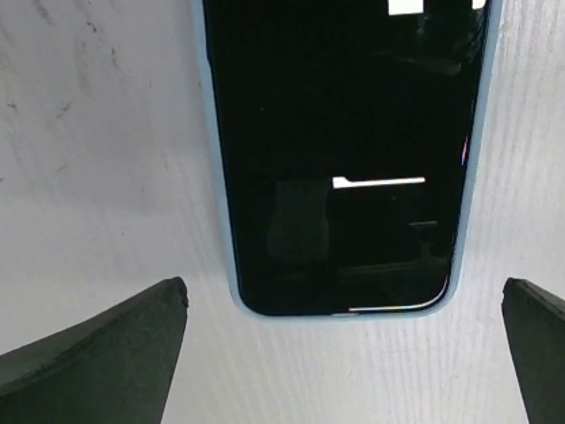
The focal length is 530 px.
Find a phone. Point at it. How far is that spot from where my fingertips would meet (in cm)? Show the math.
Where the fingertips would meet: pixel (343, 289), depth ≈ 14.9 cm
Phone: pixel (348, 8), depth ≈ 13.2 cm
Forward = object depth - fingertip depth = 13.2 - 14.9 = -1.7 cm
Right of the fingertips ≈ 0.1 cm
Down from the fingertips ≈ -7.1 cm
Distance = √(forward² + right² + down²) = √((-1.7)² + 0.1² + (-7.1)²) = 7.3 cm
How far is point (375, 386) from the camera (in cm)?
22.0
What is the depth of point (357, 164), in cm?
15.7
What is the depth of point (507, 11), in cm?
14.2
